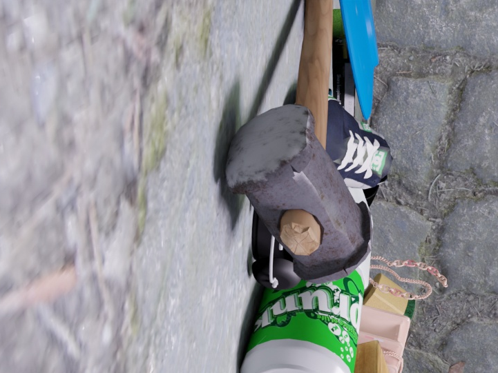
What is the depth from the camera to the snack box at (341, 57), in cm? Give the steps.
Edge pixels: (339, 9), (343, 106)
True span parallel to the image plane ~ 11.9 cm
Span in pixels = sqrt((343 - 339)**2 + (106 - 9)**2) = 97 px
Focal length ~ 630 px
Distance = focal length * true span / span in pixels = 630 * 11.9 / 97 = 77.3 cm
